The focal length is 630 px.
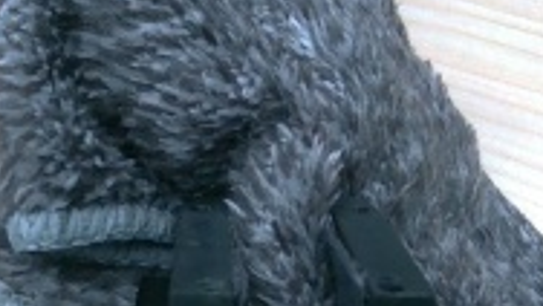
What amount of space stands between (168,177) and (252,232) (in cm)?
1.5

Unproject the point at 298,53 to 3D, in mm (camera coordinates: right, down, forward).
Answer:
(4, -15, 99)

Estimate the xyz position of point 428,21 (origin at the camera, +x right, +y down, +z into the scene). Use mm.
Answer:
(62, -52, 263)

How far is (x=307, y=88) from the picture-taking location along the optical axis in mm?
97

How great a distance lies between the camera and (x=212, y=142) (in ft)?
0.303

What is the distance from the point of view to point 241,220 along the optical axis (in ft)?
0.294

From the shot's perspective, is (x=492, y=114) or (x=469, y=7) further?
(x=469, y=7)

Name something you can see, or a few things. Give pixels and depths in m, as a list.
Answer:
- cloth [215,41]: 0.094 m

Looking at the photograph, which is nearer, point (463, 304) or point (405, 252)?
point (405, 252)

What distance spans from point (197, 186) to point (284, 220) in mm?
15

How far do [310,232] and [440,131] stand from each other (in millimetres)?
64

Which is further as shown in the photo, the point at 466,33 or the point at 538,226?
the point at 466,33

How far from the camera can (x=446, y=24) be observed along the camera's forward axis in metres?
0.262

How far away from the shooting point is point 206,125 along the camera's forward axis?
91 millimetres

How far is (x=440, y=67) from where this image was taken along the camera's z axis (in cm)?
24.9

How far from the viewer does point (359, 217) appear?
0.305 feet

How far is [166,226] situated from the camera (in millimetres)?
90

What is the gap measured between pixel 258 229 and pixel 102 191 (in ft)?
0.075
